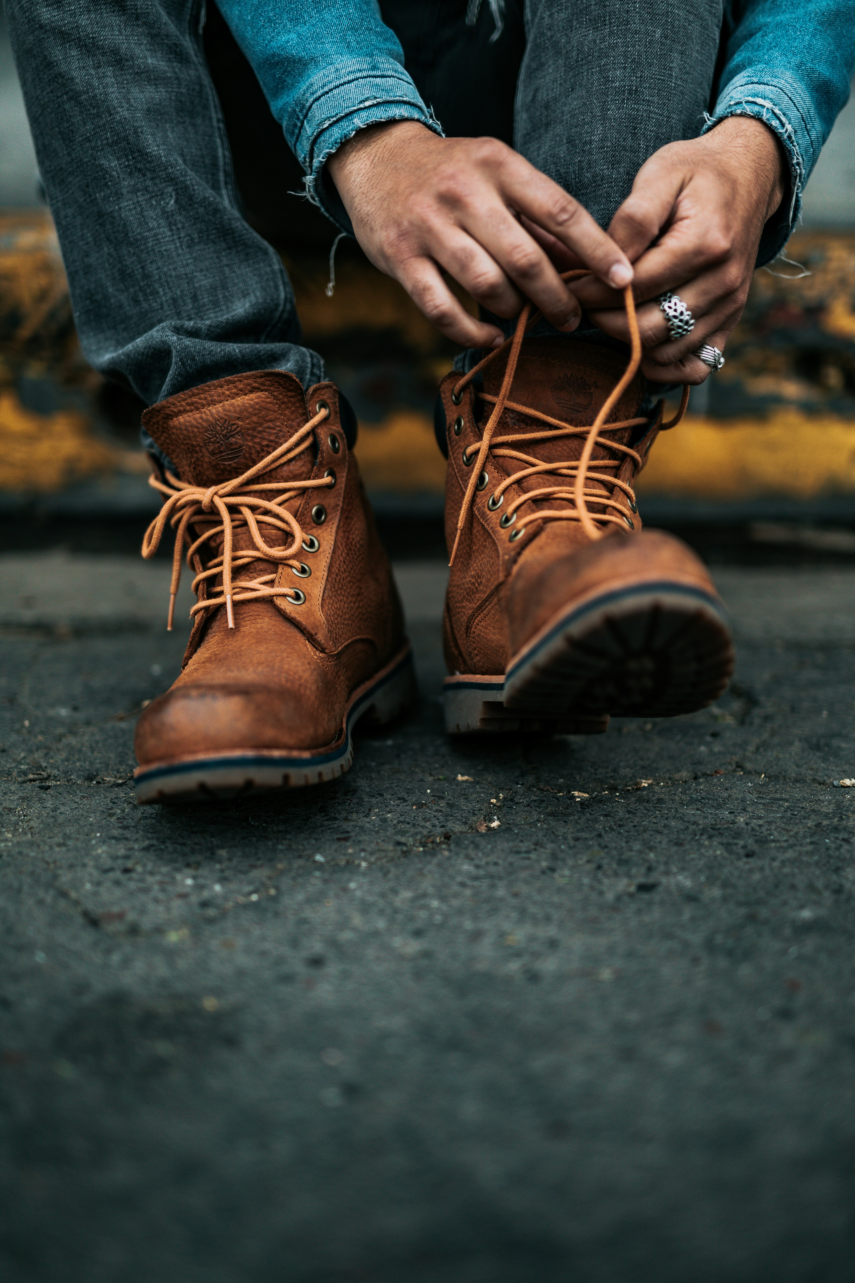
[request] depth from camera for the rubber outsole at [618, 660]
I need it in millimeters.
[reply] 518mm
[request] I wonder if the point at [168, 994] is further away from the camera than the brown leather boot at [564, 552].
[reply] no
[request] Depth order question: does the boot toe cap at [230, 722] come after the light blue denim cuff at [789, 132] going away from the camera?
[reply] no
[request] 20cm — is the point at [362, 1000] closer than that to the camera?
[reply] no
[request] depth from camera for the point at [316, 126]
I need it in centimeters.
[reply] 63.2cm
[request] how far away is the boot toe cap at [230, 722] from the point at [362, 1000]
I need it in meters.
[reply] 0.165m
